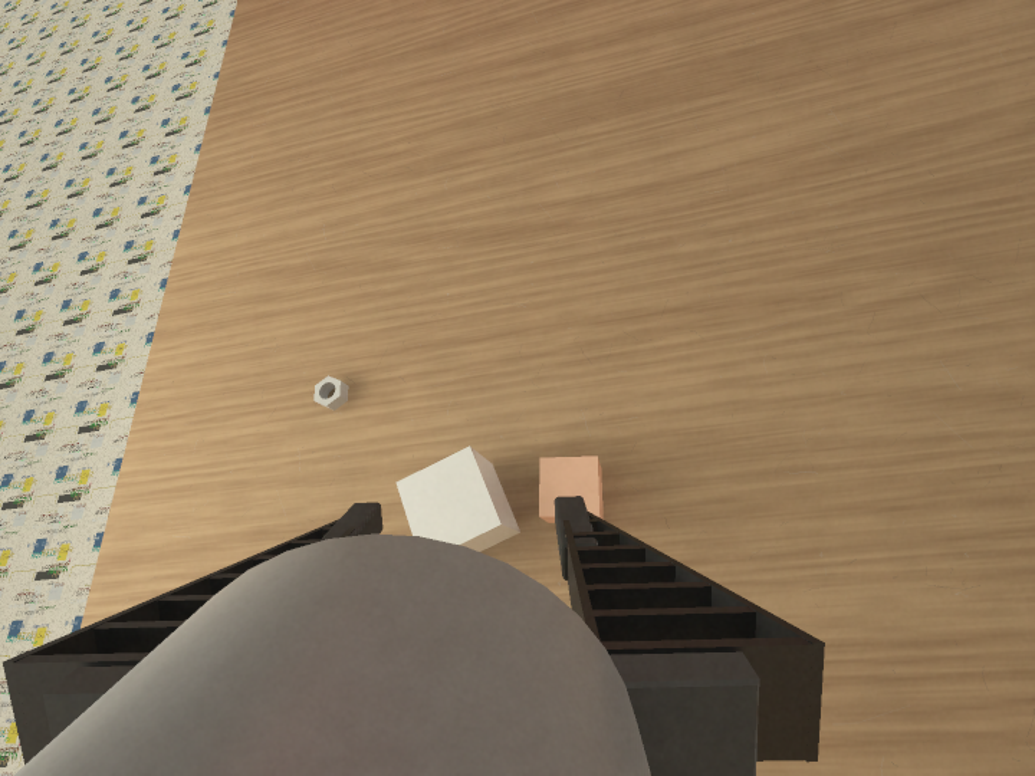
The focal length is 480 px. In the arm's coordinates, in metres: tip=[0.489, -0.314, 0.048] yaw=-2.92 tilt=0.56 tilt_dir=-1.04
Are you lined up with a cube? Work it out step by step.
Cube: pixel (569, 483)
Going straight down, the gripper lands at: (549, 545)
Gap right in the image ≈ 0.017 m
Gap up in the image ≈ 0.028 m
Image right, in the arm's axes = (cos(yaw), sin(yaw)) = (cos(-2.92), sin(-2.92)) = (-0.976, -0.220)
Image up, in the arm's axes = (-sin(yaw), cos(yaw)) = (0.220, -0.976)
Move = gap right × image right + gap up × image up = 0.017 × (-0.976, -0.220) + 0.028 × (0.220, -0.976) = (-0.010, -0.031) m
New position = tip + move = (0.489, -0.314) + (-0.010, -0.031) = (0.479, -0.345) m
Distance to move = √((-0.010)² + (-0.031)²) = 0.033 m
Lined up (within 0.02 m)? 0.033 ≥ 0.02, so no
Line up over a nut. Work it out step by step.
Nut: pixel (327, 388)
Going straight down, the gripper lands at: (549, 545)
Gap right in the image ≈ -0.150 m
Gap up in the image ≈ 0.110 m
Image right, in the arm's axes = (cos(yaw), sin(yaw)) = (cos(-2.92), sin(-2.92)) = (-0.976, -0.220)
Image up, in the arm's axes = (-sin(yaw), cos(yaw)) = (0.220, -0.976)
Move = gap right × image right + gap up × image up = -0.150 × (-0.976, -0.220) + 0.110 × (0.220, -0.976) = (0.171, -0.074) m
New position = tip + move = (0.489, -0.314) + (0.171, -0.074) = (0.660, -0.388) m
Distance to move = √(0.171² + (-0.074)²) = 0.186 m
Lined up already (within 0.02 m)? 0.186 ≥ 0.02, so no
